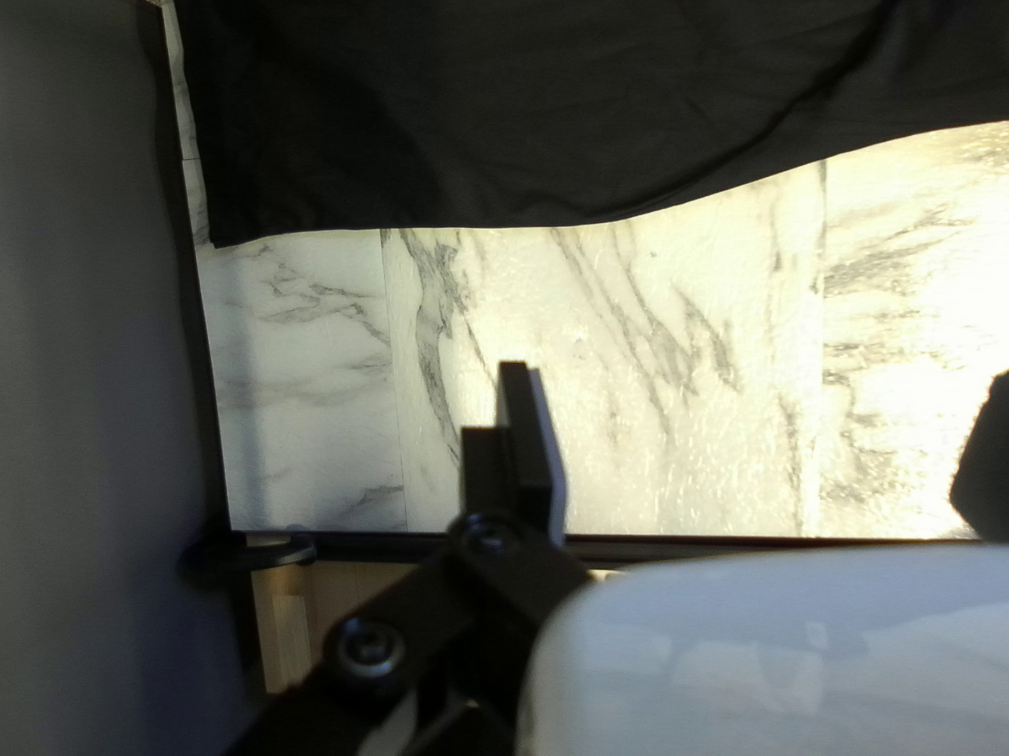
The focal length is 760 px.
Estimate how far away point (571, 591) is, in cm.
8.6
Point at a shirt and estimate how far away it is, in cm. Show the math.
Location: (600, 126)
Endpoints: (197, 122), (984, 122)
Apparent size = 984 − 197 = 787 px
Real size ≈ 53.6 cm
Distance from the camera = focal length × real size / apparent size = 760 × 53.6 / 787 = 51.8 cm
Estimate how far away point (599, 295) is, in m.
0.543
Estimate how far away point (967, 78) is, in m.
0.460
